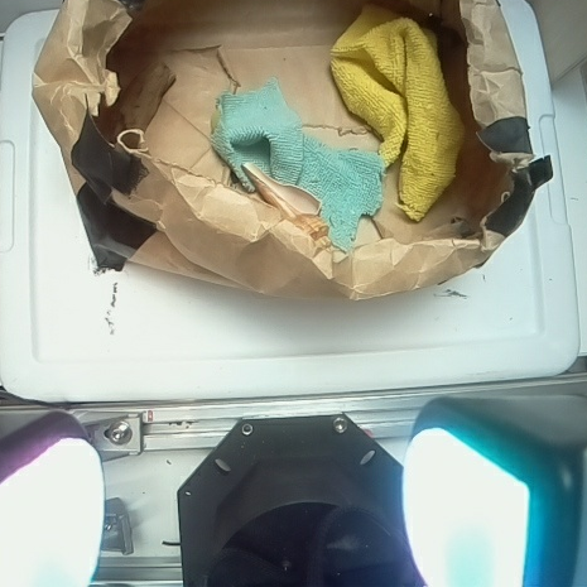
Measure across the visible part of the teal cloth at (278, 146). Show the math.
True size ~ 13.2 cm
Edges: (217, 101), (370, 215)
Size in pixels = sqrt((370 - 217)**2 + (215 - 101)**2) = 191 px
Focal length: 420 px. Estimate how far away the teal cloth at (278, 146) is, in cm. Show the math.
Depth = focal length * true size / size in pixels = 420 * 13.2 / 191 = 29.0 cm
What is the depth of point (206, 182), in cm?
18.0
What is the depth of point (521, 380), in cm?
28.5
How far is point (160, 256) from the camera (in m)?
0.241
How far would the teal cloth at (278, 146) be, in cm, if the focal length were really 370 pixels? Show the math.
Depth = focal length * true size / size in pixels = 370 * 13.2 / 191 = 25.6 cm
